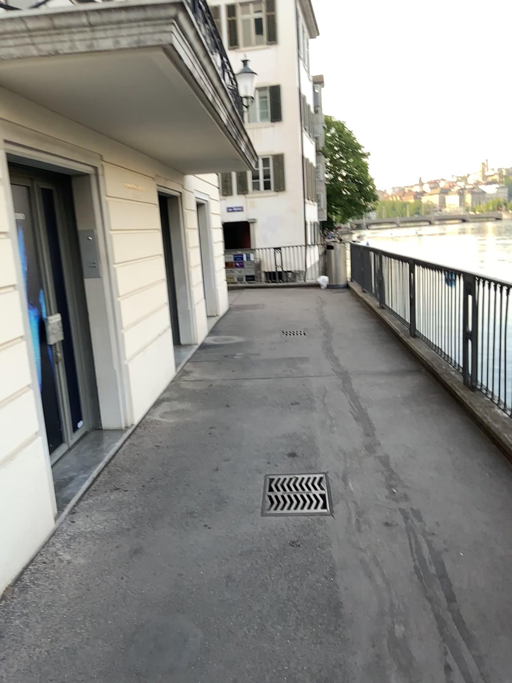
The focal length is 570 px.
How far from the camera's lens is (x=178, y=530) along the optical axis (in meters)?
3.15

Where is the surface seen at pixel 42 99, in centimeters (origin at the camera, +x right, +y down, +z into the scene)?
(-122, -137, 324)

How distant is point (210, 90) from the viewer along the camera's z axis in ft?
11.7

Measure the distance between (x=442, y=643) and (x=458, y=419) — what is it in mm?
2610

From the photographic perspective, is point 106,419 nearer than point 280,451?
No

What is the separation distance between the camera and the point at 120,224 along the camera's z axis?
4.89 m

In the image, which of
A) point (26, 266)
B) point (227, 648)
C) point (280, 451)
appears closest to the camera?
point (227, 648)

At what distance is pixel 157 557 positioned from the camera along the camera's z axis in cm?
290

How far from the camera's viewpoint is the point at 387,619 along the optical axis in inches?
92.7

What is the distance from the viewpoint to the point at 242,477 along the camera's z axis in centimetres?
380

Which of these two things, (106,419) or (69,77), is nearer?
(69,77)

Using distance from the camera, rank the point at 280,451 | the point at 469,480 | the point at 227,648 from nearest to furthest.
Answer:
1. the point at 227,648
2. the point at 469,480
3. the point at 280,451

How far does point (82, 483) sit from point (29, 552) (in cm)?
87

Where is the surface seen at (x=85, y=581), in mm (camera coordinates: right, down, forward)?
(-822, 1159, 2723)

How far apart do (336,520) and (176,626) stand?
113 cm

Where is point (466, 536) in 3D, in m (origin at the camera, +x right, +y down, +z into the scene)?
(1.07, 1.01, 2.91)

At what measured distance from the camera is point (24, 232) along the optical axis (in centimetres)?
319

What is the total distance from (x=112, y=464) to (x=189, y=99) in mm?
2531

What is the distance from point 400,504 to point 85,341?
9.15 feet

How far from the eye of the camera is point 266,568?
2.76 m

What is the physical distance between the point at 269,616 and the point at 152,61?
102 inches

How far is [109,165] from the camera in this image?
4590 mm

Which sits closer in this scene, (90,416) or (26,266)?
(26,266)
